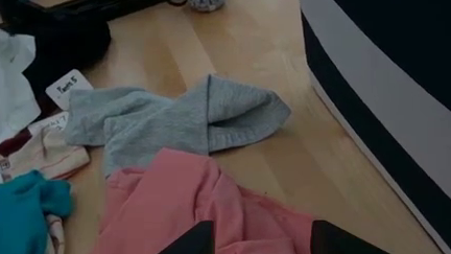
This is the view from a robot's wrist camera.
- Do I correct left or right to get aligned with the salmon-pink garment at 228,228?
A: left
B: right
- A
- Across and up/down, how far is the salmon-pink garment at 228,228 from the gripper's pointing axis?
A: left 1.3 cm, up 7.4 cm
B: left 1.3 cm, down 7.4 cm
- B
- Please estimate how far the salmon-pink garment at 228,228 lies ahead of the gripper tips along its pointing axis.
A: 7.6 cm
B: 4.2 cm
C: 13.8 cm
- C
